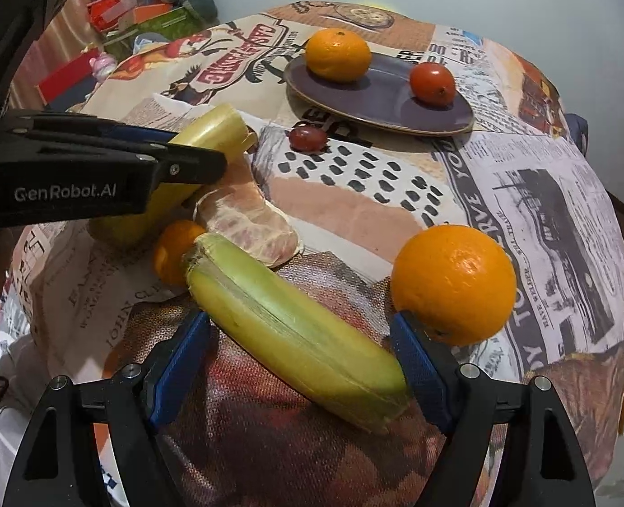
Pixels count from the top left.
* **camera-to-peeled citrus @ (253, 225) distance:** 14 centimetres
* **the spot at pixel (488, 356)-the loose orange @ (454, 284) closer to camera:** the loose orange @ (454, 284)
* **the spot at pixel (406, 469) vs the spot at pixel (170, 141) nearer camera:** the spot at pixel (406, 469)
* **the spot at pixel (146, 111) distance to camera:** 23 centimetres
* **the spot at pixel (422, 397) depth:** 8 centimetres
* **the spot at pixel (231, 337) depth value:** 11 centimetres
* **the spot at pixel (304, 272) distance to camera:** 15 centimetres
